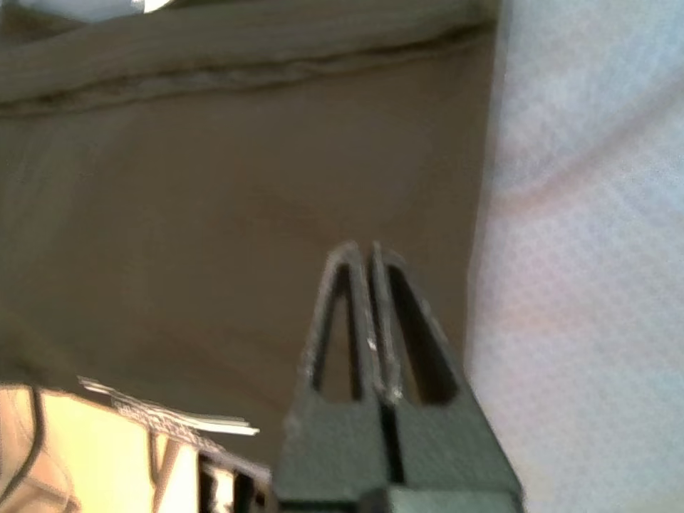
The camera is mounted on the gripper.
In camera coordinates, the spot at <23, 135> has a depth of 13.1 inches.
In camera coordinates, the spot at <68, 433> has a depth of 53.0 inches.
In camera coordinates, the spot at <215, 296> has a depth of 11.3 inches.
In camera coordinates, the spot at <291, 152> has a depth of 10.1 inches.
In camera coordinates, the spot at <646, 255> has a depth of 8.7 inches.
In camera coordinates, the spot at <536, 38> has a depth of 8.7 inches.
